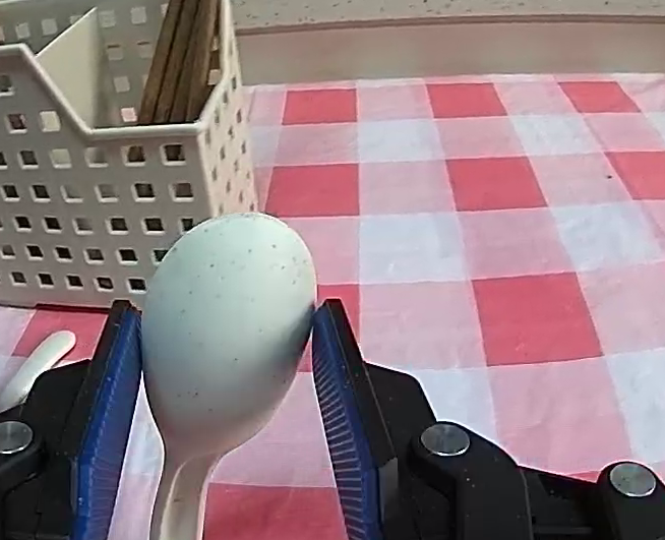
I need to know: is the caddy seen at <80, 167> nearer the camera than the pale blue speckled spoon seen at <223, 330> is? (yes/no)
No.
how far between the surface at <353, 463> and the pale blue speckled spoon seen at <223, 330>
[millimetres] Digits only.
42
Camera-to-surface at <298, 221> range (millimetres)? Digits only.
359
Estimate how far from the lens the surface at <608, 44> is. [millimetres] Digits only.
471
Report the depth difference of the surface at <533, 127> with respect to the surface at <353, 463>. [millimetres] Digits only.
337
